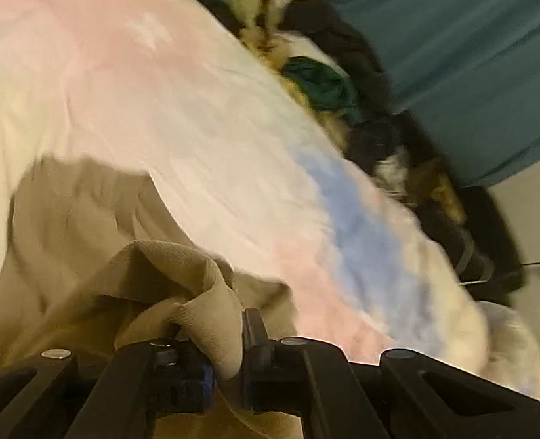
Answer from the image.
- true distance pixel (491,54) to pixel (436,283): 1.31 m
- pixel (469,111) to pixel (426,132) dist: 0.22 m
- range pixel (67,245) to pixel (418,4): 1.75 m
